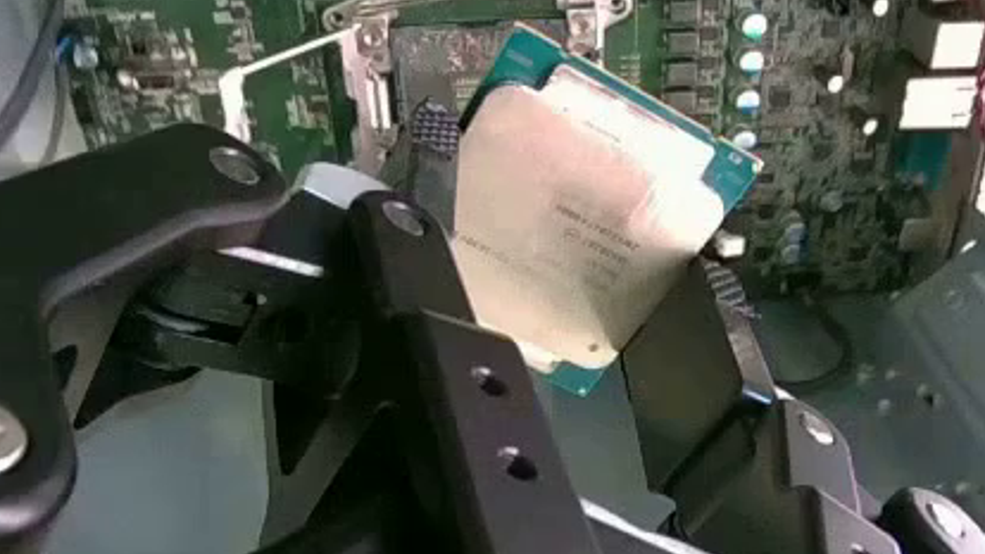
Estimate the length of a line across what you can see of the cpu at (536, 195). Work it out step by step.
Physical size ≈ 4.1 cm
Endpoints: (458, 149), (675, 279)
Size in the image = √((675 − 458)² + (279 − 149)²) = 253 px
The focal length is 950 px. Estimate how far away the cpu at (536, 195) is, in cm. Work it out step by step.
Distance from the camera = focal length × physical size / size in the image = 950 × 4.1 / 253 = 15.4 cm
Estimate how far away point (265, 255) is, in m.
0.10
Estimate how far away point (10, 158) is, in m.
0.36
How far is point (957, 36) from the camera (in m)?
0.29
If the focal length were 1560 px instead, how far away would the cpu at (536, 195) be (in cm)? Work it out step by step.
Distance from the camera = focal length × physical size / size in the image = 1560 × 4.1 / 253 = 25.3 cm
